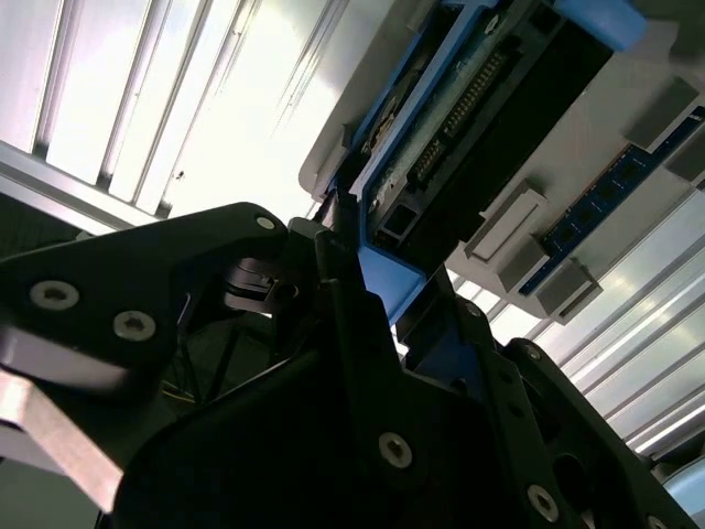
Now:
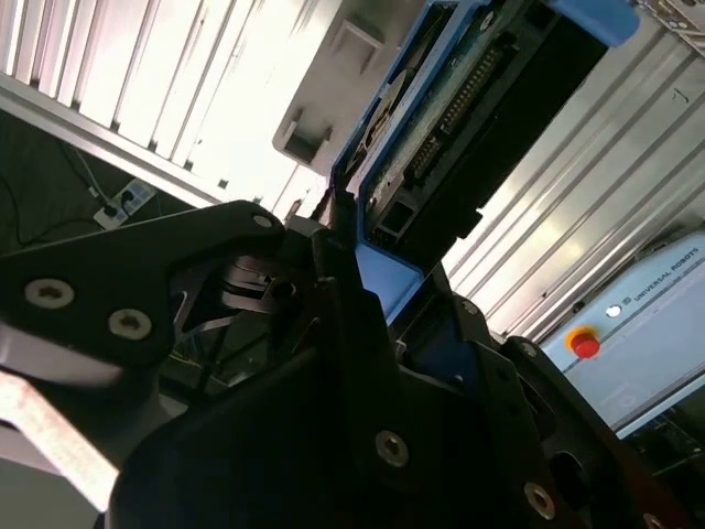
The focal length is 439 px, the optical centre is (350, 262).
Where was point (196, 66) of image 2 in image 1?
[170, 51]
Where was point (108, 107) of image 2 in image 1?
[26, 120]
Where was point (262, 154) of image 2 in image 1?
[281, 195]
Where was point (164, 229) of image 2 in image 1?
on the gripper
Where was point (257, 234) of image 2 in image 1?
on the gripper
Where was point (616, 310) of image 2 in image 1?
out of view
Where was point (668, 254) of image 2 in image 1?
out of view
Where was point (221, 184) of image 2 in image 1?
hidden
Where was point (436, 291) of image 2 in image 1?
on the gripper
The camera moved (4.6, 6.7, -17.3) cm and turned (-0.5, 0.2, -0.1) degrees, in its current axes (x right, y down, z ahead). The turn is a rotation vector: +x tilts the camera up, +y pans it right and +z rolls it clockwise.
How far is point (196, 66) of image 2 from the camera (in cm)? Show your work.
Same point in image 1: (170, 51)
Lens distortion: small
With the camera's turn undone = (170, 51) rotated by (0.5, -0.2, 0.1) degrees = (168, 46)
Disparity in x = 168 - 196 = -28 px
Pixels from centre = 168 - 350 = -182 px
Depth = (focal length * move right - pixels from centre * move ahead) / disparity = (439 * 4.6 - (-182) * (-17.3)) / (-28) = (2019.4 - 3148.6) / (-28) = -1129.2 / (-28) = 40.3 cm
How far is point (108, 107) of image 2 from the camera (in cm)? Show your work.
Same point in image 1: (26, 120)
Lens distortion: small
With the camera's turn undone = (26, 120) rotated by (0.5, -0.2, 0.1) degrees = (23, 115)
Disparity in x = 23 - 108 = -85 px
Pixels from centre = 23 - 350 = -327 px
Depth = (focal length * move right - pixels from centre * move ahead) / disparity = (439 * 4.6 - (-327) * (-17.3)) / (-85) = (2019.4 - 5657.1) / (-85) = -3637.7 / (-85) = 42.8 cm
